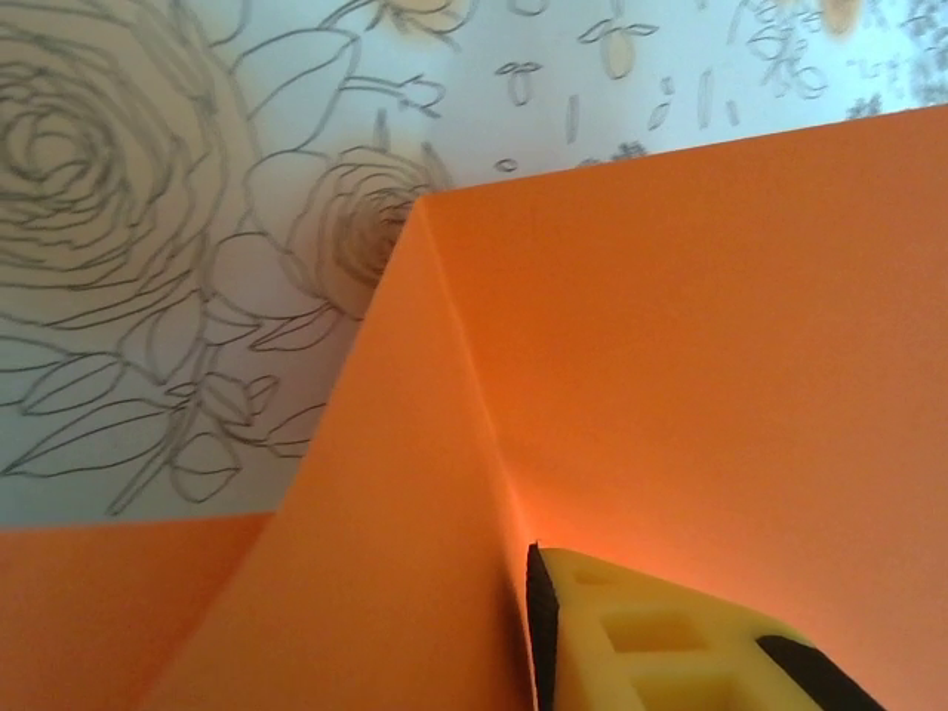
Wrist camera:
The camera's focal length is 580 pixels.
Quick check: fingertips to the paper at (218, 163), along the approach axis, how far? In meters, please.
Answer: 0.007 meters
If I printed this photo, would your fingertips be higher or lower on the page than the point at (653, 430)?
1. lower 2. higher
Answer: 1. lower
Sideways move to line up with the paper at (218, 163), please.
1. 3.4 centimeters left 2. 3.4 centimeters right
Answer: 1. 3.4 centimeters left
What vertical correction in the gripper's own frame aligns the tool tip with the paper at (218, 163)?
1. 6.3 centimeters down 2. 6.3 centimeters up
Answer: 2. 6.3 centimeters up
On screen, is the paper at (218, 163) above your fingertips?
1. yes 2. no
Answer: 1. yes
